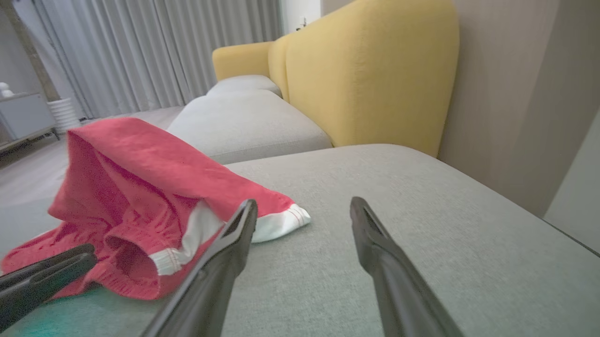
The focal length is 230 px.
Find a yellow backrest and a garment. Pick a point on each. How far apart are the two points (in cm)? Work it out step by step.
Yellow backrest: at (371, 57), depth ≈ 54.9 cm
Garment: at (148, 199), depth ≈ 21.4 cm
Gap across the image ≈ 45.0 cm
Depth gap = 54.9 - 21.4 = 33.5 cm
Distance = √(gap across the image² + depth gap²) = √(45.0² + 33.5²) = 56.1 cm
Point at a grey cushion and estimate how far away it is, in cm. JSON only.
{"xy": [242, 125], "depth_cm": 73.8}
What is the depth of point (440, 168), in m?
0.41
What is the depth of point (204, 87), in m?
3.35
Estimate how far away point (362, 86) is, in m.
0.59
